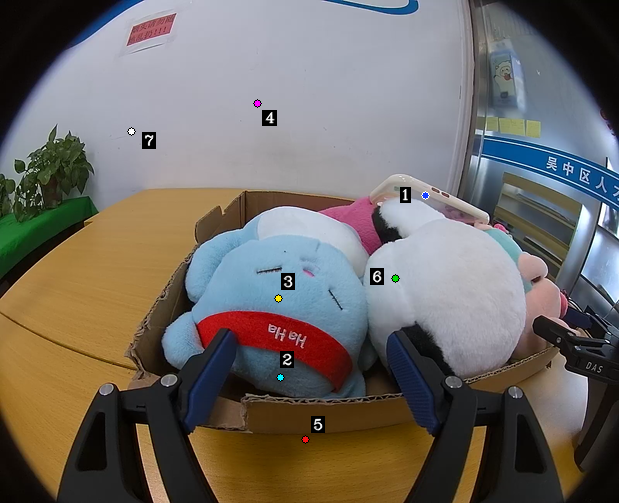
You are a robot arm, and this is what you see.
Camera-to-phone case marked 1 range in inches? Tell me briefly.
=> Roughly 8.2 inches from the viewpoint.
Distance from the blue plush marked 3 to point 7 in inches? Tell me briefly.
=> Close to 40.1 inches.
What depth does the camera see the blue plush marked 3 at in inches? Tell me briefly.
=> Around 4.8 inches.
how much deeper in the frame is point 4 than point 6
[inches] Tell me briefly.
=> My estimate is 21.1 inches.
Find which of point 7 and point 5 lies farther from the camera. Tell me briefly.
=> Point 7 is farther.
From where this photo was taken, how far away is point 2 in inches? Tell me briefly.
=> It's about 4.6 inches away.
